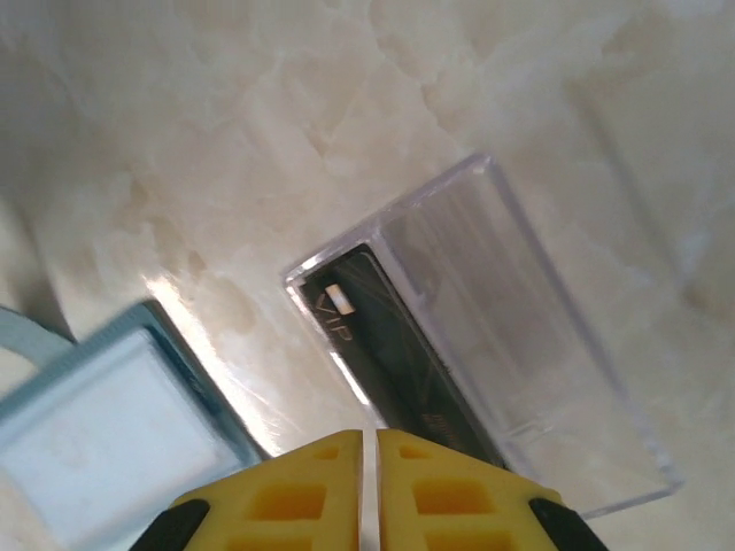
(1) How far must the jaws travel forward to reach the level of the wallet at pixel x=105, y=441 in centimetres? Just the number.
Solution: 7.3
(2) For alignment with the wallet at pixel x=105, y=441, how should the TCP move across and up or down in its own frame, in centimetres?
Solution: left 11.2 and down 7.2
